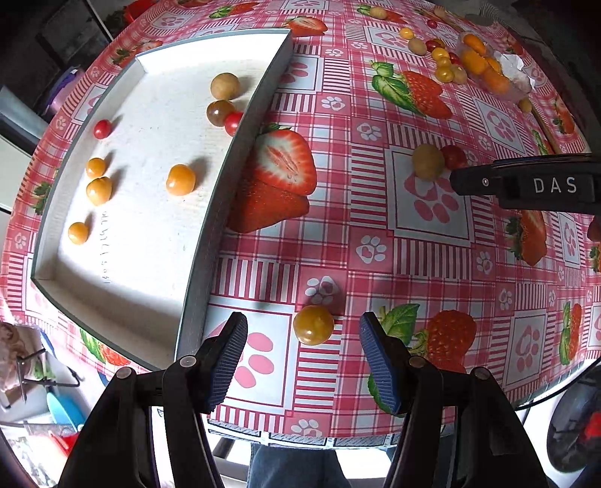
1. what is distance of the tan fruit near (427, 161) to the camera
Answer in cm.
Roughly 13.1 cm from the viewpoint.
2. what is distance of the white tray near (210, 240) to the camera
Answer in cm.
Roughly 12.1 cm from the viewpoint.
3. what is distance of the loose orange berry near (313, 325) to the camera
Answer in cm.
Roughly 11.8 cm from the viewpoint.
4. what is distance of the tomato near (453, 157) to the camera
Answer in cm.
Roughly 13.5 cm from the viewpoint.
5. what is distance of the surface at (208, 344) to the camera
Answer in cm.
Roughly 8.4 cm from the viewpoint.
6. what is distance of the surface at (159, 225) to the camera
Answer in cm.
Roughly 14.1 cm from the viewpoint.
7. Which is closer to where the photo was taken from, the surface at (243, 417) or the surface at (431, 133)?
The surface at (243, 417) is closer.
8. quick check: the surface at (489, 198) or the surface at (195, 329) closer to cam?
The surface at (195, 329), I think.
